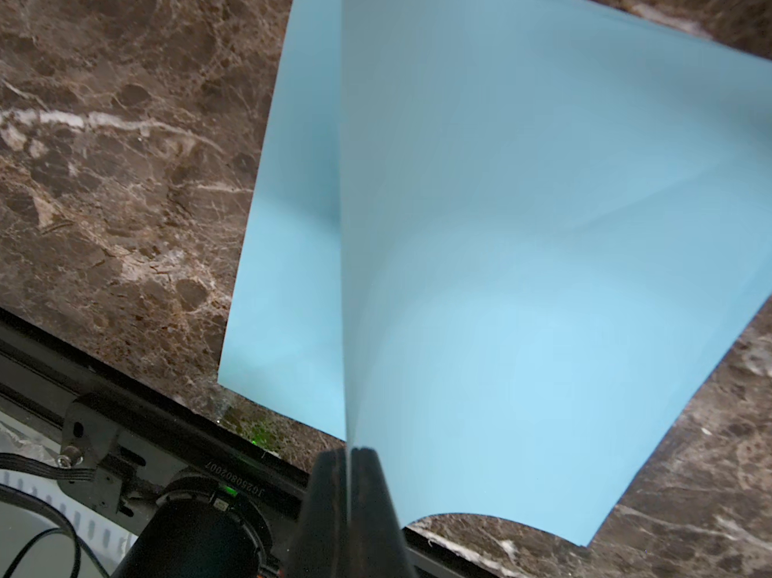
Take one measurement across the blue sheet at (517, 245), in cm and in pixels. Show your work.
Actual size ≈ 21.5 cm
Opposite edges: (407, 522), (611, 10)
Size in the image = √((611 - 407)² + (522 - 10)²) = 551 px
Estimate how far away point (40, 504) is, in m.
0.21
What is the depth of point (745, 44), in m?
0.12
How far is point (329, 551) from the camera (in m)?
0.06
